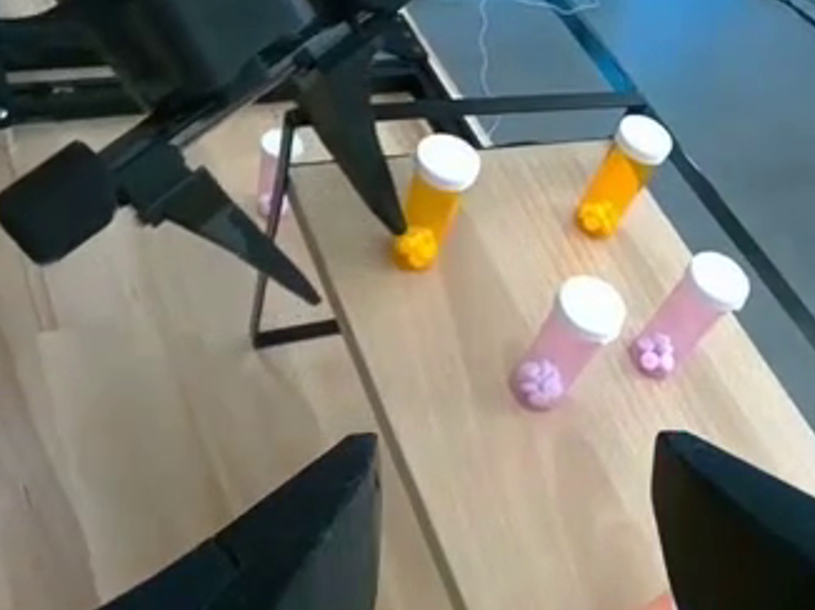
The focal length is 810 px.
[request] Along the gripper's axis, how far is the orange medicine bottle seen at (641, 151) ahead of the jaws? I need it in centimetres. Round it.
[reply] 28 cm
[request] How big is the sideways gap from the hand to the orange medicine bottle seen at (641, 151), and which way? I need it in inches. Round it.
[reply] Right 3 in
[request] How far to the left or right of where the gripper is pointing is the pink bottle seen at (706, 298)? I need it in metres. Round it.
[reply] Right 0.09 m
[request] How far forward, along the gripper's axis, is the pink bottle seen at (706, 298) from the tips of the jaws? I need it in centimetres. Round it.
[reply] 22 cm
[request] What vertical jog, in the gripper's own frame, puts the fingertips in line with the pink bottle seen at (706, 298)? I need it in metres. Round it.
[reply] Down 0.05 m
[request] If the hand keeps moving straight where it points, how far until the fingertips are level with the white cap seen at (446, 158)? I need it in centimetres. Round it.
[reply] 26 cm
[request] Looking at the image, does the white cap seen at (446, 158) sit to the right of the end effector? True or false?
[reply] False
